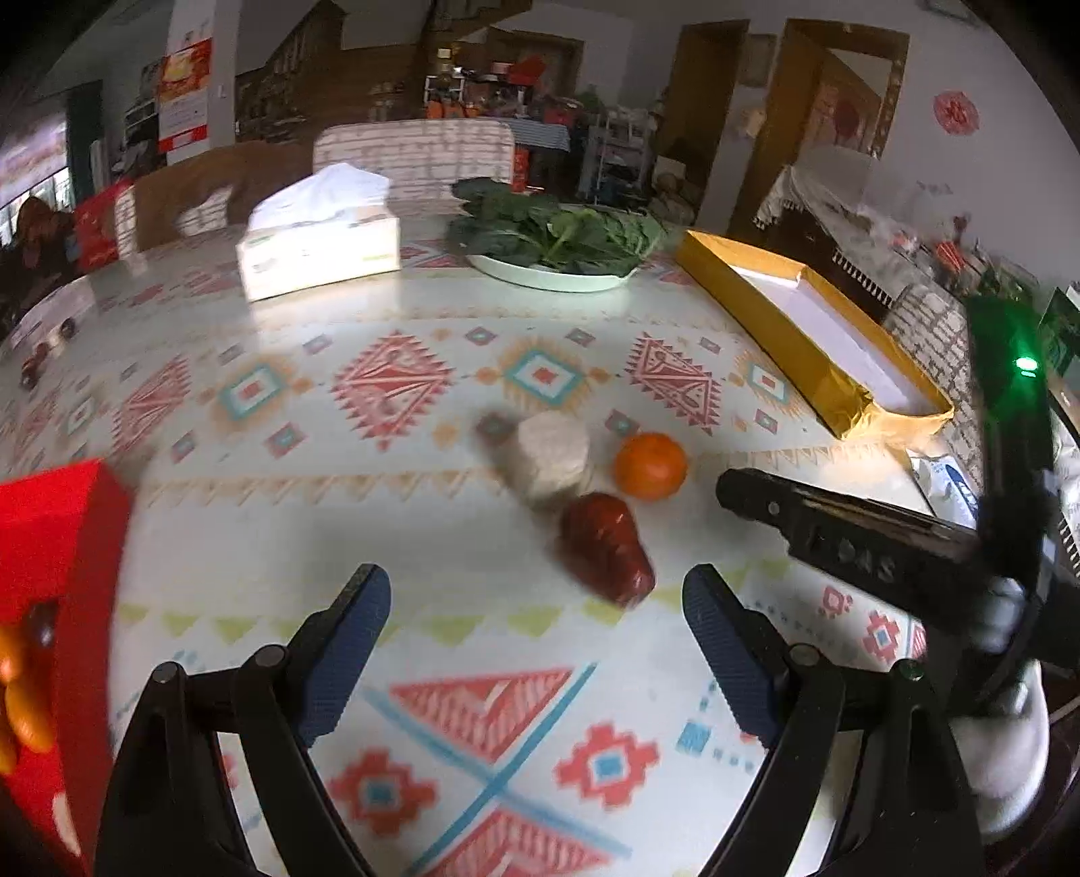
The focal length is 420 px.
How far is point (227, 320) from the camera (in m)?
0.26
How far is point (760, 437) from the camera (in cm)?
24.2
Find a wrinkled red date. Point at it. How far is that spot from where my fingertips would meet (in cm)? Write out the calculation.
Where the fingertips would meet: pixel (536, 563), depth: about 13.1 cm
Wrinkled red date: pixel (601, 549), depth: about 14.3 cm
Ahead = object depth - fingertip depth = 14.3 - 13.1 = 1.2 cm
Right of the fingertips: about 2.3 cm
Down from the fingertips: about -0.1 cm
Total distance = sqrt(ahead^2 + right^2 + down^2) = sqrt(1.2^2 + 2.3^2 + (-0.1)^2) = 2.6 cm
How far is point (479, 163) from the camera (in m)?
0.68
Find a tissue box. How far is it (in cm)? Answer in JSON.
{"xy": [283, 260], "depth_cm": 25.8}
